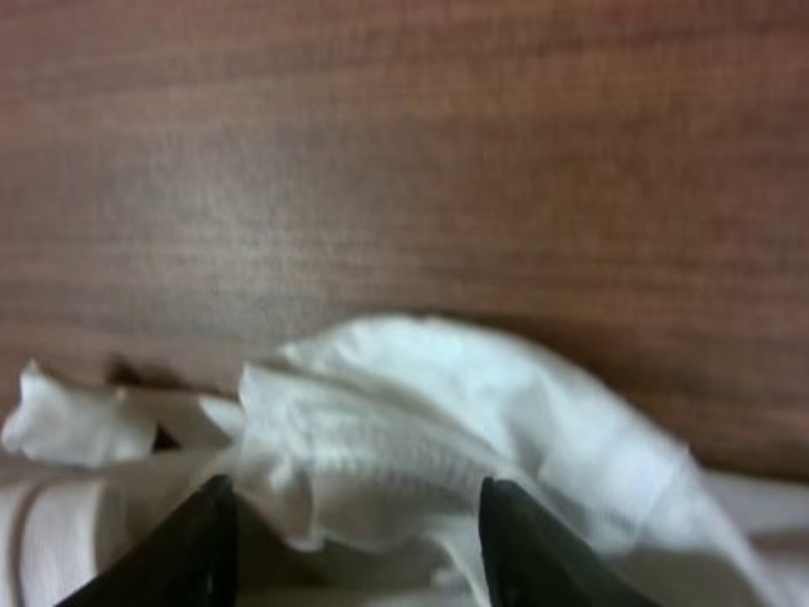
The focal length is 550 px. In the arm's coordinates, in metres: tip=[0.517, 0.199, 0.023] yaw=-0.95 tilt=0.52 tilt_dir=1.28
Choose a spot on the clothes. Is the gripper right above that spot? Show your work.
Clothes: pixel (393, 420)
Spot straight below the gripper: (387, 483)
Gap right in the image: about 0.000 m
Gap up in the image: about 0.011 m
Image right, in the arm's axes = (cos(yaw), sin(yaw)) = (cos(-0.95), sin(-0.95)) = (0.582, -0.813)
Image up, in the arm's axes = (-sin(yaw), cos(yaw)) = (0.813, 0.582)
Move = gap right * image right + gap up * image up = 0.000 * (0.582, -0.813) + 0.011 * (0.813, 0.582) = (0.009, 0.006) m
Goal = tip + move = (0.517, 0.199) + (0.009, 0.006) = (0.526, 0.205) m
Length of the move = sqrt(0.009^2 + 0.006^2) = 0.011 m
Lined up (within 0.02 m)? 0.011 < 0.02, so yes
